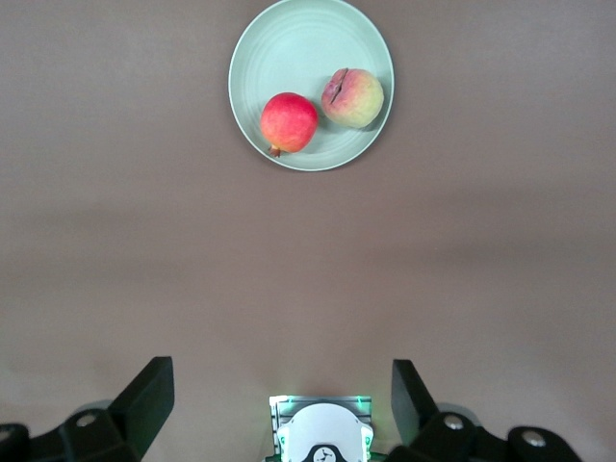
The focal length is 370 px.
For this image, determine the depth of the spot at pixel x=495, y=150. (in inches)
=> 21.5
For this image, determine the depth of the spot at pixel x=423, y=71. (in inches)
=> 20.4
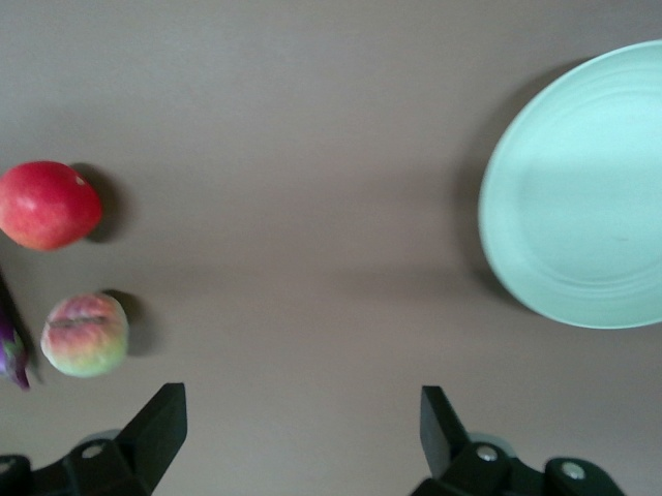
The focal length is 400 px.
For this image, determine the depth of the spot at pixel x=493, y=266. (in inches)
=> 13.5
For this image, determine the depth of the spot at pixel x=271, y=220. (in inches)
=> 14.8
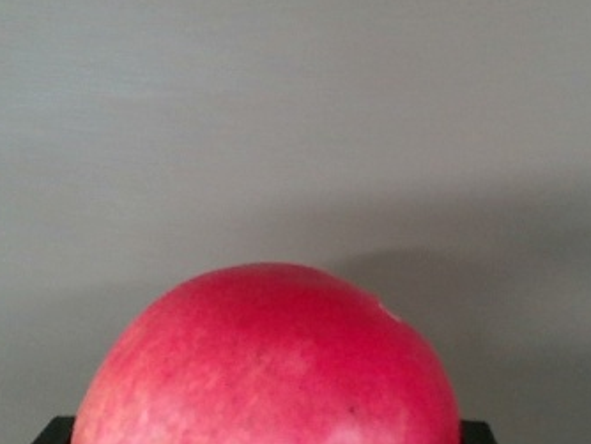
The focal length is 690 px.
For this image, determine the depth of the spot at pixel x=103, y=16. (in inches)
=> 8.5
For this image, determine the depth of the spot at pixel x=413, y=359. (in inches)
=> 5.3
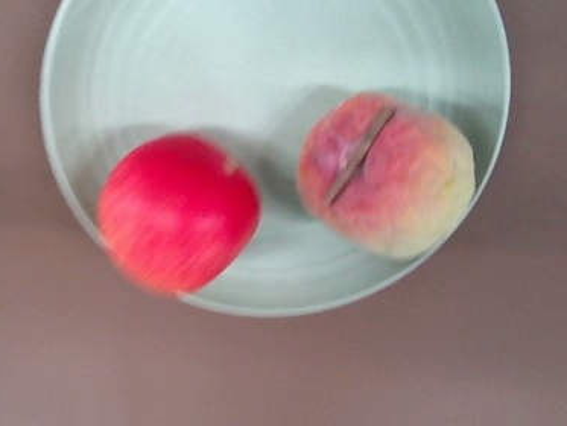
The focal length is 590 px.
For this image, determine the depth of the spot at pixel x=522, y=346. (in inches)
=> 15.4
For this image, determine the depth of the spot at pixel x=181, y=323. (in inches)
=> 14.6
